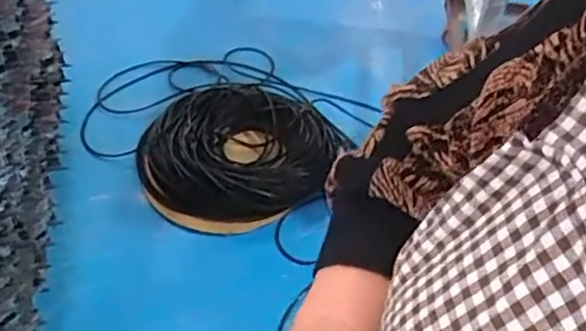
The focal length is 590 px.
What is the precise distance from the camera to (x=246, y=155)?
1789 mm

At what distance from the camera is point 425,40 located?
218.5cm

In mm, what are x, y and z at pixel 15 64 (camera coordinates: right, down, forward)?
(-551, -200, 1176)

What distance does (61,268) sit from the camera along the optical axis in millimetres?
1434

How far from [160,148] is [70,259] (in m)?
0.38

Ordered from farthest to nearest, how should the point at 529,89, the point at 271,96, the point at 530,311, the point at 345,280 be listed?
1. the point at 271,96
2. the point at 345,280
3. the point at 529,89
4. the point at 530,311

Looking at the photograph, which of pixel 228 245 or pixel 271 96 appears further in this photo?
pixel 271 96

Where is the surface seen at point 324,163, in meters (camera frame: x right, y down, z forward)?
(0.089, -0.006, 1.660)

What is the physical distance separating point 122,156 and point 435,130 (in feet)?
4.82

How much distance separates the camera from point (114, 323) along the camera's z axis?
53.26 inches

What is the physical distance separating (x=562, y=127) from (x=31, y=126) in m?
1.20

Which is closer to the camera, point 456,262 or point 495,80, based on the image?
point 456,262

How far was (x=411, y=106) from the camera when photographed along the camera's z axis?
393 millimetres

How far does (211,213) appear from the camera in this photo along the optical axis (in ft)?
5.22

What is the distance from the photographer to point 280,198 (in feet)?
5.31

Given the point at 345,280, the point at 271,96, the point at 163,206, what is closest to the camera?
the point at 345,280

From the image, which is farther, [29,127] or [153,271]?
[153,271]

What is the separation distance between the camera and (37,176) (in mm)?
1316

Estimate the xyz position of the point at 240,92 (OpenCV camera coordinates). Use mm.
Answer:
(-161, -222, 1810)

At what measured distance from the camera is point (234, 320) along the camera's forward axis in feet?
4.60

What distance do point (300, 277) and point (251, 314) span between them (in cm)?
15.2

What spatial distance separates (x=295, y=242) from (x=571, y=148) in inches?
53.34

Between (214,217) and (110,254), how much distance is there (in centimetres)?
27.9
